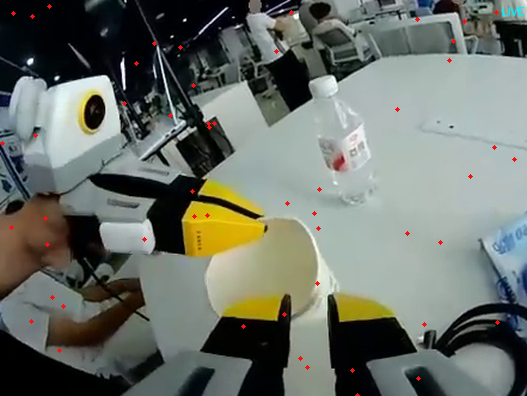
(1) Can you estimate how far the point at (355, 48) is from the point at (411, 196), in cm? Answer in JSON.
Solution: {"answer_cm": 282.8}
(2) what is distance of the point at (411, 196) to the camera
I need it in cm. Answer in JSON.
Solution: {"answer_cm": 30.9}
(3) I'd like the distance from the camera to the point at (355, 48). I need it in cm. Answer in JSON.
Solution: {"answer_cm": 239.4}
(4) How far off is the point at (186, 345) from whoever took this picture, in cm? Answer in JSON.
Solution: {"answer_cm": 29.8}
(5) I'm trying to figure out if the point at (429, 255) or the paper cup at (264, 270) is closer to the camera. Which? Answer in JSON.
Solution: {"answer": "paper cup at (264, 270)"}
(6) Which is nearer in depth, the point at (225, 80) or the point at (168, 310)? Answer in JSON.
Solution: {"answer": "point at (168, 310)"}
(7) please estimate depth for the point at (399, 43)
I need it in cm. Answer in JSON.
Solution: {"answer_cm": 85.7}
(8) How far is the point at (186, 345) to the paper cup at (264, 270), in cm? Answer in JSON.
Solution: {"answer_cm": 24.7}
